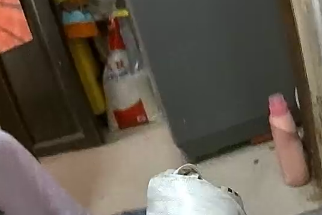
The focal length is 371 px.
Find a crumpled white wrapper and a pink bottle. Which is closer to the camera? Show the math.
Crumpled white wrapper: at (198, 211), depth ≈ 12.0 cm
Pink bottle: at (288, 142), depth ≈ 88.6 cm
Comparison: 12.0 < 88.6
Answer: crumpled white wrapper
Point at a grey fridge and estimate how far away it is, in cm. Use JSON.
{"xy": [201, 3], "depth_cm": 96.8}
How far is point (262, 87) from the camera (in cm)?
109.1
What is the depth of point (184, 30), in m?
0.993
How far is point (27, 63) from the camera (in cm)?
139.2
